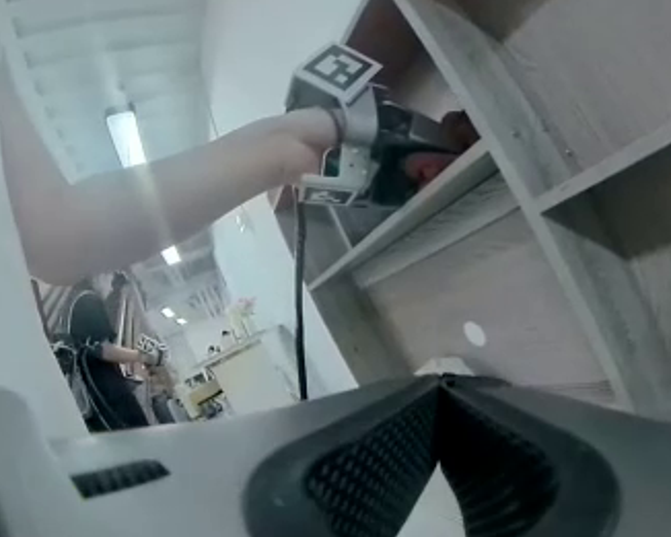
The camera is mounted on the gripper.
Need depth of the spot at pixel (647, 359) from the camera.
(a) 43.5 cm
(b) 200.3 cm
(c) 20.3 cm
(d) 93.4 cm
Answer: (c)
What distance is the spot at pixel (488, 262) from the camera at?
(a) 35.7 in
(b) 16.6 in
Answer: (b)
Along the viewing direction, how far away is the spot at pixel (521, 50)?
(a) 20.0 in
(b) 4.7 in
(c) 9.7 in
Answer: (c)
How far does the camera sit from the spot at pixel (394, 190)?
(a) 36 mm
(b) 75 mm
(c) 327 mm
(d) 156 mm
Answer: (c)
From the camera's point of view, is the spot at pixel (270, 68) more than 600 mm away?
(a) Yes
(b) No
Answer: (a)
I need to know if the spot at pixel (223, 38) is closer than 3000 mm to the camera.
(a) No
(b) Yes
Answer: (b)
